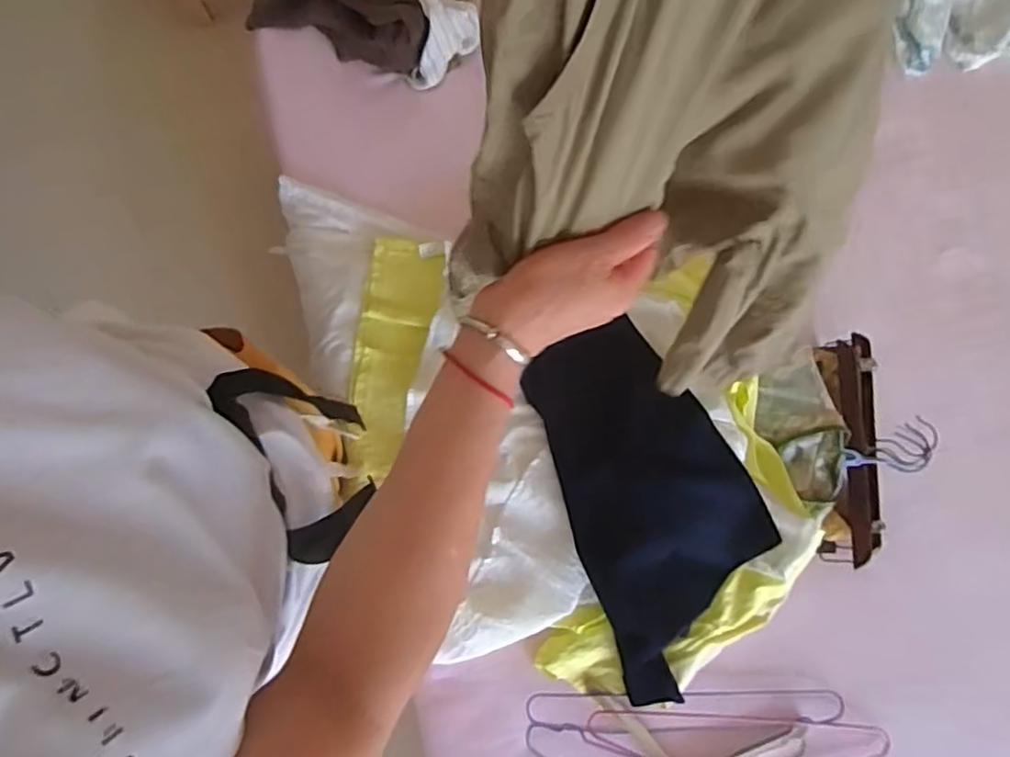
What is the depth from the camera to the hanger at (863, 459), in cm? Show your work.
Edge pixels: (854, 332), (858, 569)
Physical span across the view: about 33.5 cm
Span in the image = sqrt((858 - 854)^2 + (569 - 332)^2) = 237 px
Focal length: about 650 px
Depth = focal length * physical span / span in the image = 650 * 33.5 / 237 = 91.9 cm
